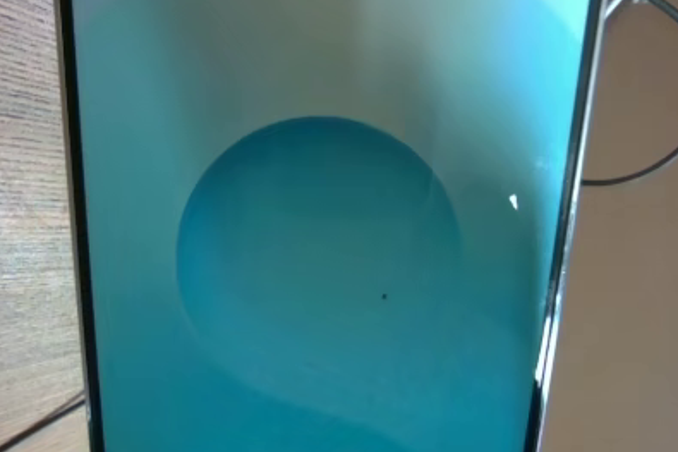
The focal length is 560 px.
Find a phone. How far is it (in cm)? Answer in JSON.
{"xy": [326, 124], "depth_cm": 7.6}
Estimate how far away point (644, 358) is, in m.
0.713
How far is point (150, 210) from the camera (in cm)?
7.8
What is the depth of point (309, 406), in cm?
8.6
